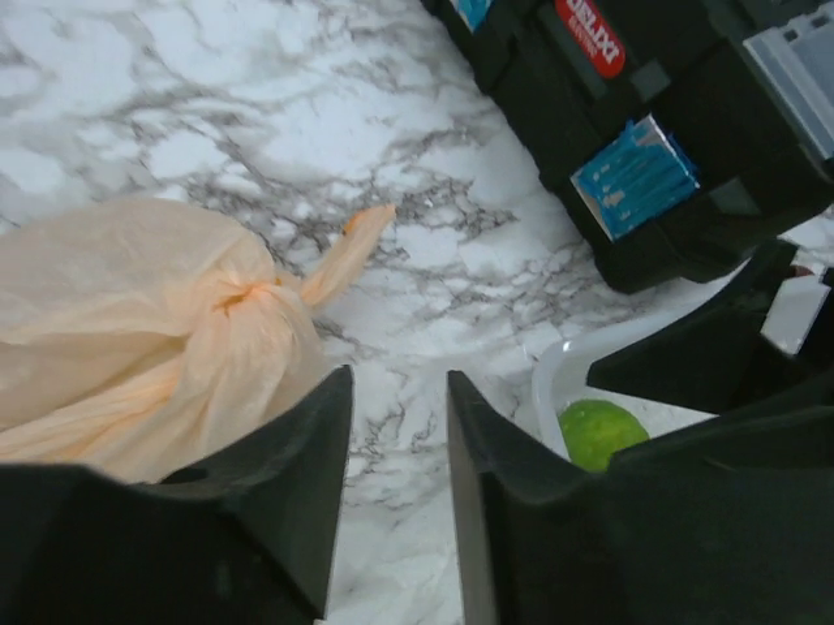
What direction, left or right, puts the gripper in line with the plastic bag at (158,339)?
Left

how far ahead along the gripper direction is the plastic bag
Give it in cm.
5.6 centimeters

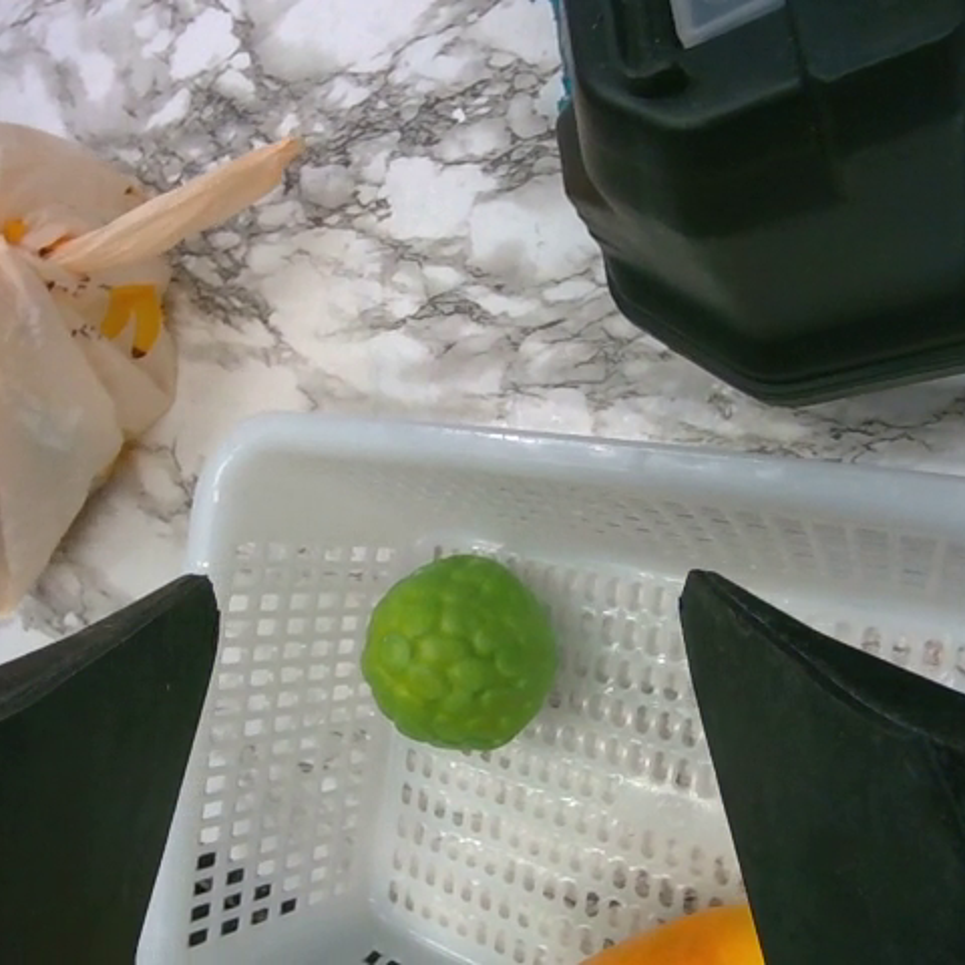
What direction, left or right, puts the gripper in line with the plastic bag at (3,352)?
Left

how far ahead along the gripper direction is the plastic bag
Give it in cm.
20.4 centimeters

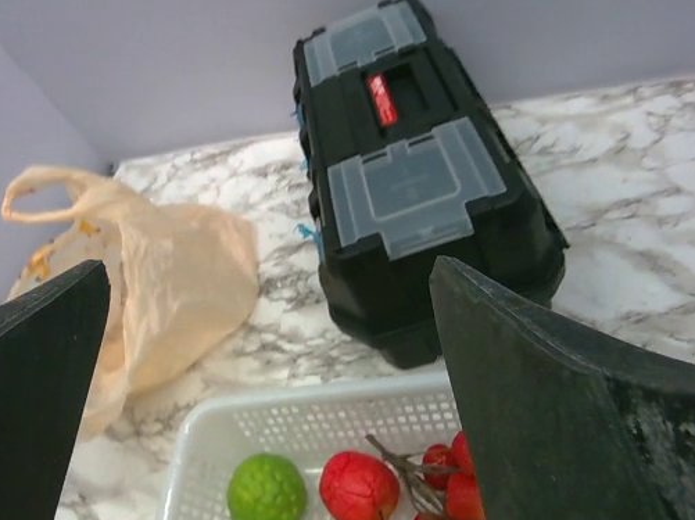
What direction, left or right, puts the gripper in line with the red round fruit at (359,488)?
Right

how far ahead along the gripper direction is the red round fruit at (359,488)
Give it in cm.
2.7 centimeters

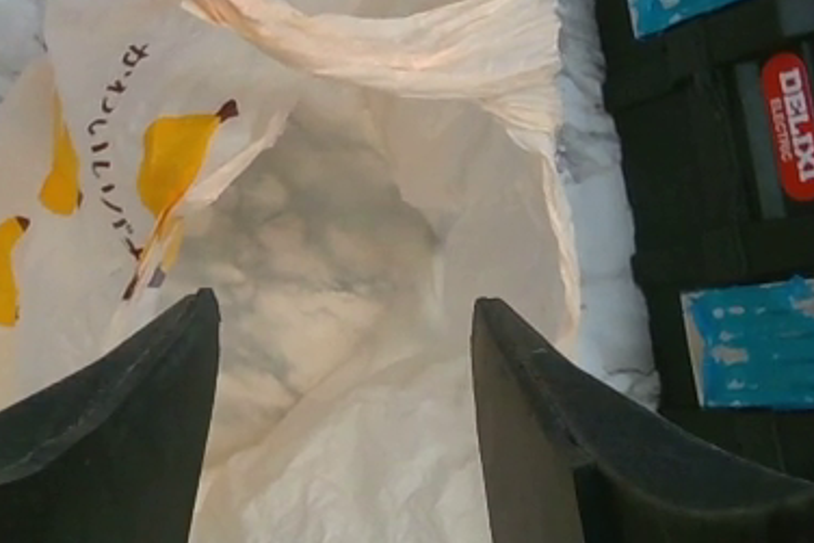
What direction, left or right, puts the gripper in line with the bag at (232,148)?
Left

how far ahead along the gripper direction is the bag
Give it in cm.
7.2 centimeters

